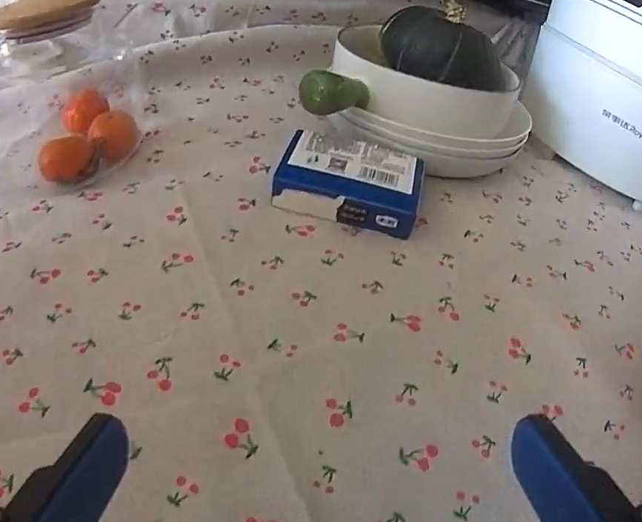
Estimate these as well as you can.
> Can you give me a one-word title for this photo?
Tabletop
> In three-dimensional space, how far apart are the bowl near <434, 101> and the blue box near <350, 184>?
~7.8cm
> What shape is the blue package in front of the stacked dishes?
A flat rectangular box
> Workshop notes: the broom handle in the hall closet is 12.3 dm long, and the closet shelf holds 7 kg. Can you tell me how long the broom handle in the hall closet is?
The broom handle is 12.3 dm long, according to the workshop notes.
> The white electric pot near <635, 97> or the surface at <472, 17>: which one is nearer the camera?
the white electric pot near <635, 97>
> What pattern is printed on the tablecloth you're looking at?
It has small red cherries with green leaves scattered over a pale background.
